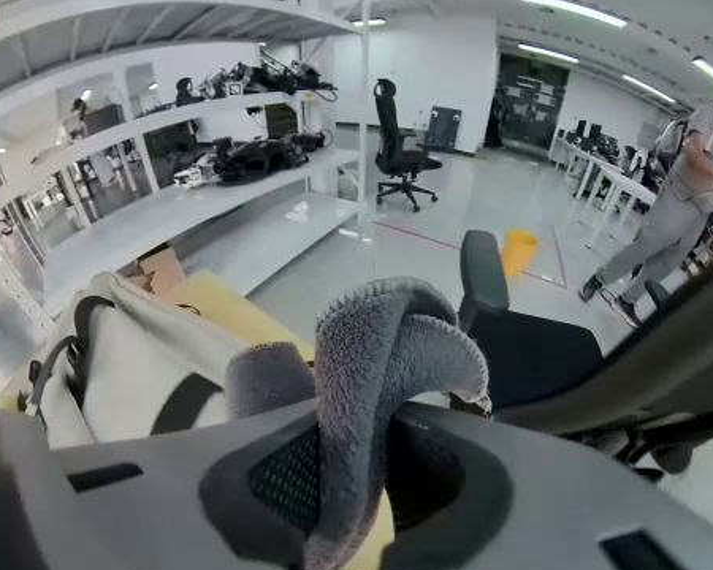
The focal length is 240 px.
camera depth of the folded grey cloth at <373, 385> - 3.0 inches
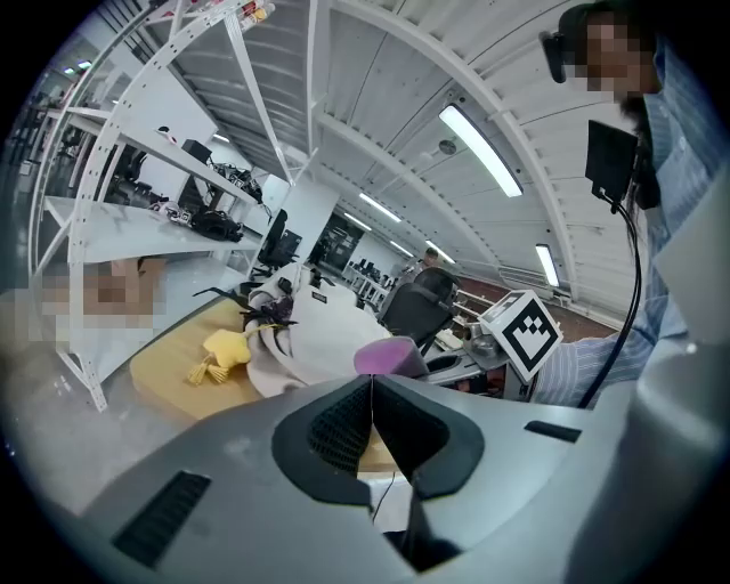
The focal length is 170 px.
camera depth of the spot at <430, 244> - 189.3 inches
